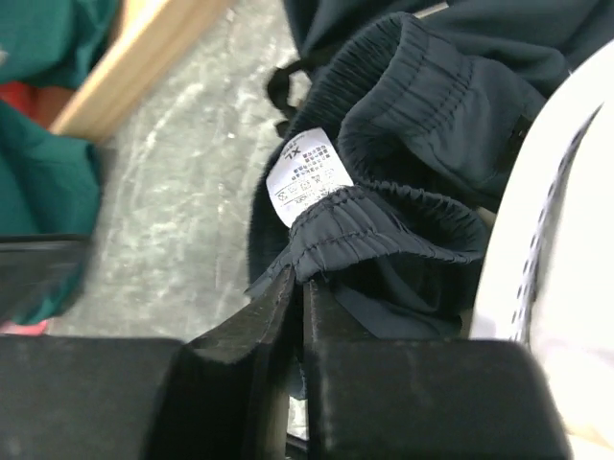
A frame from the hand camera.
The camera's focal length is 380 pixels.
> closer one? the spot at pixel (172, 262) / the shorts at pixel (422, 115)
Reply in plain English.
Depth-wise, of the spot at pixel (172, 262) and the shorts at pixel (422, 115), the nearer is the shorts at pixel (422, 115).
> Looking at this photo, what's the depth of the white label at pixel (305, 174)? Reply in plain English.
From the lens, the white label at pixel (305, 174) is about 17.7 centimeters away.
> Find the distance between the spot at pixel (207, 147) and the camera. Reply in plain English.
The distance between the lens and the spot at pixel (207, 147) is 36.8 centimeters.
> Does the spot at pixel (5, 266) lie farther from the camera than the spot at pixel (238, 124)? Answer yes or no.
no
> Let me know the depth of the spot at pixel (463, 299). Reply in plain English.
The depth of the spot at pixel (463, 299) is 16.5 centimeters.
